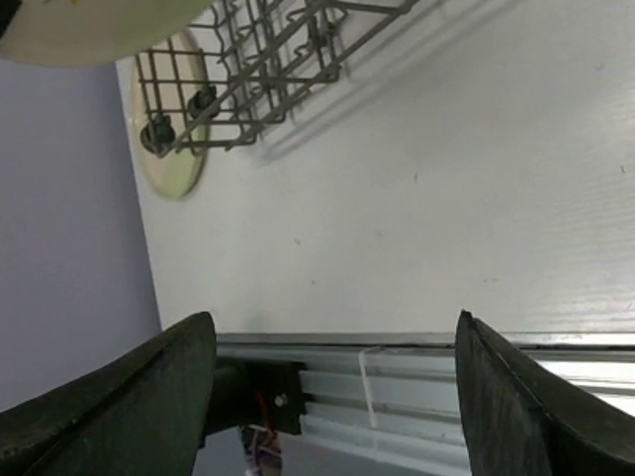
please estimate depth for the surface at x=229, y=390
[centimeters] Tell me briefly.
The camera is separated from the surface at x=229, y=390 by 62.5 cm.
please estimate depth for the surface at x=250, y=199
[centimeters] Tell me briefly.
The camera is separated from the surface at x=250, y=199 by 61.7 cm.
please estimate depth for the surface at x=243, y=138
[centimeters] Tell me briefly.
The camera is separated from the surface at x=243, y=138 by 55.6 cm.
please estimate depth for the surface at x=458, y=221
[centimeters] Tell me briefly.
The camera is separated from the surface at x=458, y=221 by 39.0 cm.
